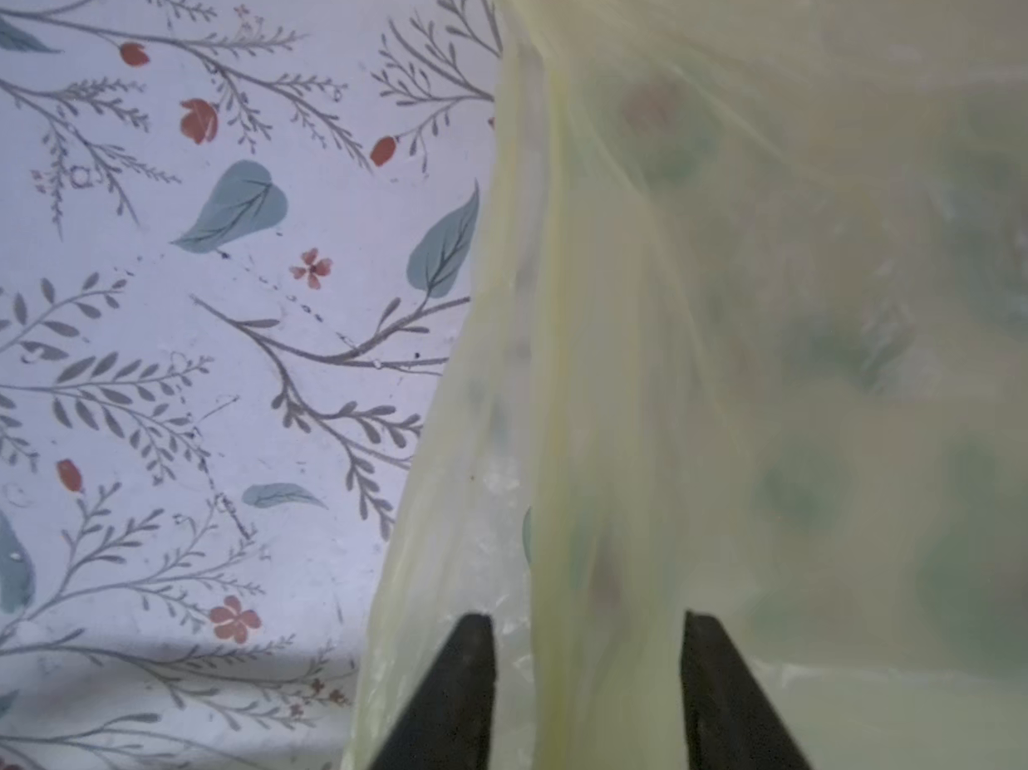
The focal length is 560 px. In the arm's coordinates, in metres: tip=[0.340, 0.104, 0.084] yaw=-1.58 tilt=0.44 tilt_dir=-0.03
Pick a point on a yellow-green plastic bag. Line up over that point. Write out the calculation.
Yellow-green plastic bag: pixel (920, 372)
Spot straight below the gripper: (590, 506)
Offset right in the image ~ 0.098 m
Offset up in the image ~ 0.038 m
Image right, in the arm's axes = (cos(yaw), sin(yaw)) = (cos(-1.58), sin(-1.58)) = (-0.009, -1.000)
Image up, in the arm's axes = (-sin(yaw), cos(yaw)) = (1.000, -0.009)
Move = offset right * image right + offset up * image up = 0.098 * (-0.009, -1.000) + 0.038 * (1.000, -0.009) = (0.037, -0.098) m
Target = tip + move = (0.340, 0.104) + (0.037, -0.098) = (0.377, 0.006) m
Length of the move = sqrt(0.037**2 + (-0.098)**2) = 0.105 m
Lined up before the move (within 0.02 m)? 0.105 >= 0.02, so no
